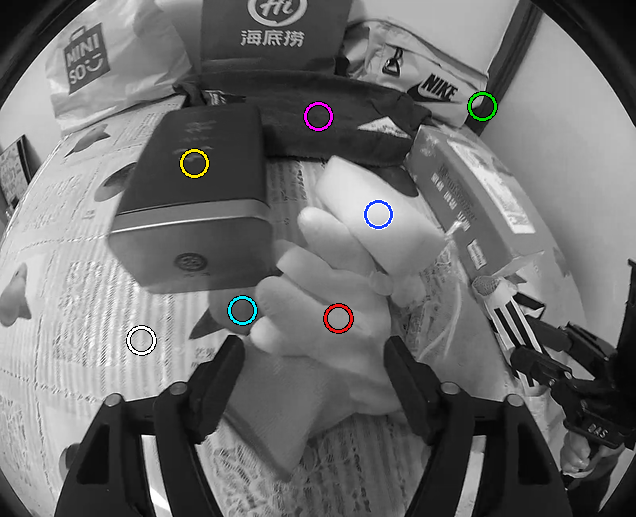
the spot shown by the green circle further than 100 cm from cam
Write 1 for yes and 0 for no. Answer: 0
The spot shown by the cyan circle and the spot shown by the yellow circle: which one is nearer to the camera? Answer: The spot shown by the yellow circle
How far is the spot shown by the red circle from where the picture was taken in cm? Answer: 10.5 cm
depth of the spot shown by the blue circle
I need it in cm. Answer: 12.2 cm
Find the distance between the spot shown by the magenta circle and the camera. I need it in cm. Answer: 26.1 cm
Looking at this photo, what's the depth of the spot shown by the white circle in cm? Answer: 11.2 cm
